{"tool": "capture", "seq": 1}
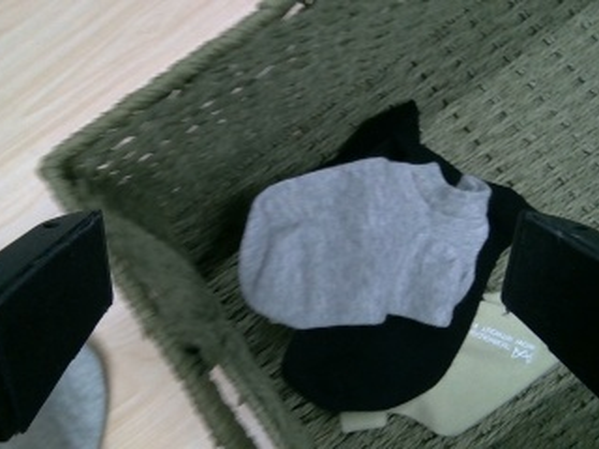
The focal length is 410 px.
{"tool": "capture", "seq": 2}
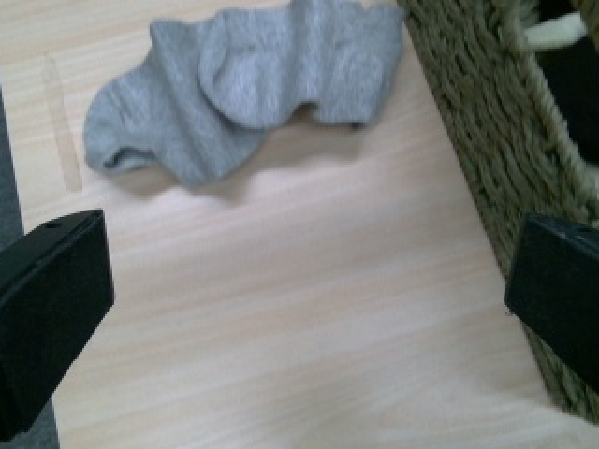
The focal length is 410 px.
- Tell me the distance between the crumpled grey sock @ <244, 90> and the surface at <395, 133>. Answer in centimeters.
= 8.7
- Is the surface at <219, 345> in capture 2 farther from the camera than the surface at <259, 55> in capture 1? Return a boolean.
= true
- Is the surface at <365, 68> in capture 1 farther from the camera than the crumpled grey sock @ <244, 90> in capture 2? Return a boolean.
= true
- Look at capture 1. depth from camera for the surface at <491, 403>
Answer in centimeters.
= 22.1
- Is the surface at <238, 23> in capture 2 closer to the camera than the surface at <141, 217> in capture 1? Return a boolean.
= false
